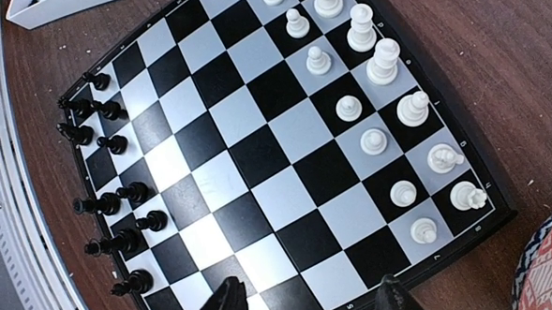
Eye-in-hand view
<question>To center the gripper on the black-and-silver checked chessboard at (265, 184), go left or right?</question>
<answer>Left</answer>
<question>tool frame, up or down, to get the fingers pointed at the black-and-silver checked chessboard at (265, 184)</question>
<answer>Down</answer>
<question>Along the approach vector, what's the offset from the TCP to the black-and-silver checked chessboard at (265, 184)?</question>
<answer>Approximately 0.10 m</answer>
